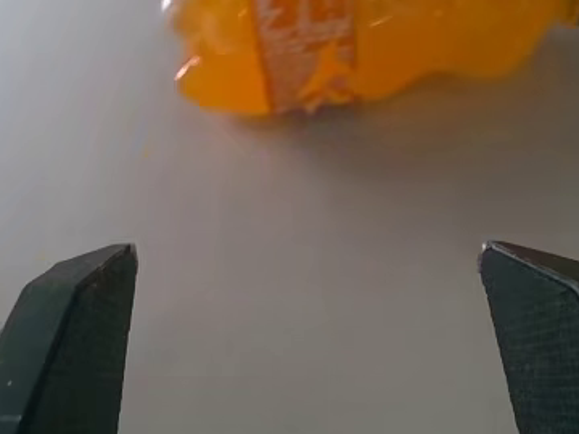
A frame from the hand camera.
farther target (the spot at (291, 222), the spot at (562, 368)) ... spot at (291, 222)
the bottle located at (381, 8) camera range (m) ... 0.19
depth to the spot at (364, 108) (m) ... 0.24
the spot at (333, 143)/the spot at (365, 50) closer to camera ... spot at (365, 50)
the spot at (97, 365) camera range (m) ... 0.08
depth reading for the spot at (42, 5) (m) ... 0.30
